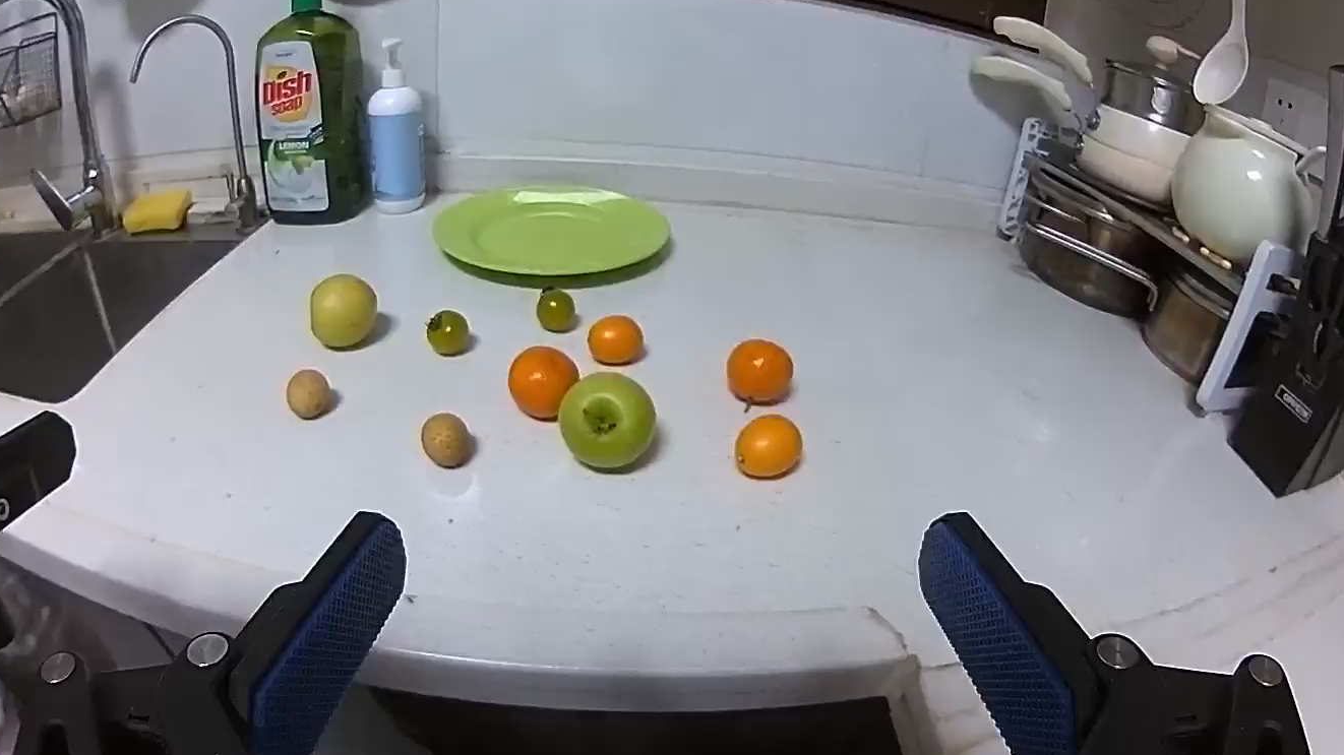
1. What's the camera depth reading for the green apple in millimeters? Answer in JSON.
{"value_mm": 305}
2. I'm curious how wide the green apple is. In millimeters, please. Answer in JSON.
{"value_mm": 49}
3. In this image, which is closer: the green plate or the yellow pear? Answer in JSON.
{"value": "yellow pear"}
4. Need depth of the pot rack from the camera. In millimeters, please. Answer in JSON.
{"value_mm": 469}
